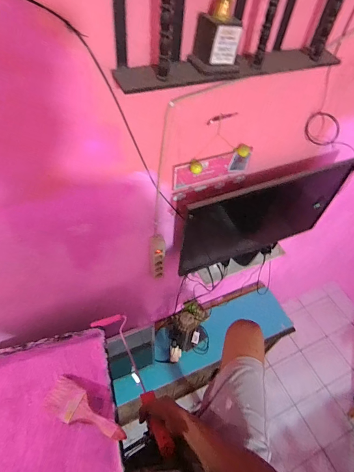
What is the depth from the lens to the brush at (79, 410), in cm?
52.3
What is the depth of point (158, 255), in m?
1.230
